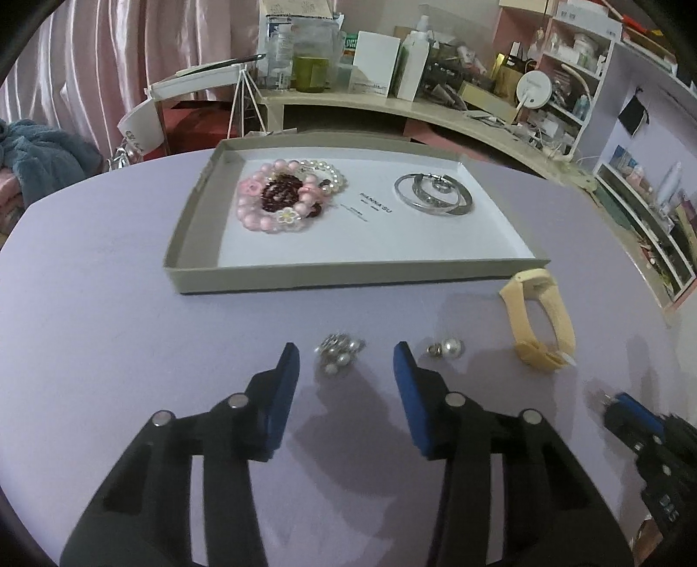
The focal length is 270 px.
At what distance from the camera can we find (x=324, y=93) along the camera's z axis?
52.7 centimetres

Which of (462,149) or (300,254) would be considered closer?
(300,254)

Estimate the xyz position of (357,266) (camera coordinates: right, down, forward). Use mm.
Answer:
(6, -11, 155)

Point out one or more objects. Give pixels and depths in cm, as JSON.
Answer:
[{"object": "cream watch strap", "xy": [542, 319], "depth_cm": 18.0}, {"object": "cluttered curved shelf", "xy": [435, 108], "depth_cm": 61.8}, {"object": "grey tray", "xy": [348, 275], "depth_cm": 16.2}]

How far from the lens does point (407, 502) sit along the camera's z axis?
9.8cm

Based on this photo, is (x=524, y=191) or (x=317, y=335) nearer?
(x=317, y=335)

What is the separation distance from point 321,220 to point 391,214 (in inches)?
2.47

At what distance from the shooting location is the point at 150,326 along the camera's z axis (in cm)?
13.5

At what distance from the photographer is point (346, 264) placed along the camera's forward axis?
0.152m

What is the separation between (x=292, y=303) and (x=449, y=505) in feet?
0.451

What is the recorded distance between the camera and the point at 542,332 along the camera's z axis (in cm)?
17.1

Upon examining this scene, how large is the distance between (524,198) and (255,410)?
1.337ft

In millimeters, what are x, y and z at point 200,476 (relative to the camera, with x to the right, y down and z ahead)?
(-73, 94, 92)

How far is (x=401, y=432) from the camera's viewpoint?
0.398ft

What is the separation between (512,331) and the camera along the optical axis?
16.8 cm

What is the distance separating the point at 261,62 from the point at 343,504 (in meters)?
0.744

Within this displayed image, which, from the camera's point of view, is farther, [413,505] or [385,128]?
[385,128]

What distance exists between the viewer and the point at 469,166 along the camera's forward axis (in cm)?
28.9
